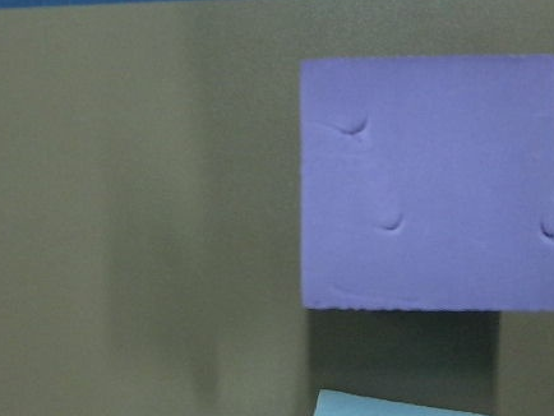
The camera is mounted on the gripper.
What is the distance between the spot at pixel [404, 41] and the spot at pixel [321, 323], measured point to point?
[A] 9.9 cm
[B] 6.9 cm
=> [A] 9.9 cm
Could you check which is nearer to the camera, the spot at pixel [220, 193] or the spot at pixel [418, 137]?
[A] the spot at pixel [418, 137]
[B] the spot at pixel [220, 193]
=> [A] the spot at pixel [418, 137]
Guess how far the spot at pixel [404, 41] is from the lens.
[A] 12.7 cm
[B] 19.6 cm
[C] 46.7 cm
[D] 30.3 cm
=> [B] 19.6 cm
Does the spot at pixel [327, 382] fall at a range of less than 7.9 cm from the camera?
[A] Yes
[B] No
=> [B] No
Estimate, in the real 3D scene, the distance from the spot at pixel [220, 193] to the spot at pixel [327, 382].
[A] 7.4 cm
[B] 3.5 cm
=> [A] 7.4 cm
how far away is the spot at pixel [24, 151] from the camera in this shot
[A] 47.1 cm
[B] 21.5 cm
=> [B] 21.5 cm
Depth to the spot at pixel [271, 324], please.
[A] 20.1 cm
[B] 43.2 cm
=> [A] 20.1 cm
